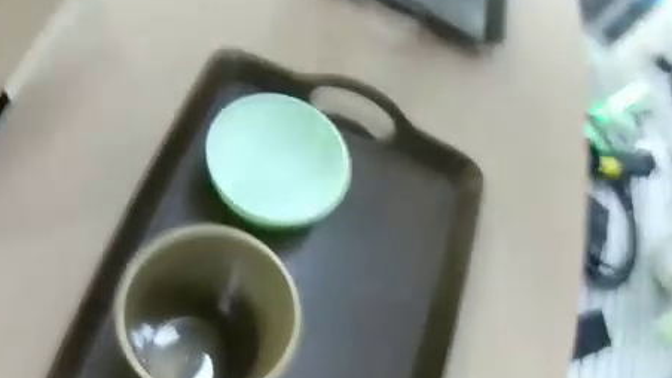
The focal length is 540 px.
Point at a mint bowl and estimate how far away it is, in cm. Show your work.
Pixel: (278, 159)
Endpoints: (223, 108), (328, 213)
Apparent span = sqrt((328 - 223)^2 + (213 - 108)^2) = 148 px
Actual span: about 11.8 cm
Distance from the camera = focal length * actual span / apparent span = 540 * 11.8 / 148 = 43.1 cm
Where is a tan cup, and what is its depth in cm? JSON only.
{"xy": [211, 326], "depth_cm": 40.9}
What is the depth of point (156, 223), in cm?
42.8
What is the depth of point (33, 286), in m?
0.395
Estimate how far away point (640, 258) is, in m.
0.743
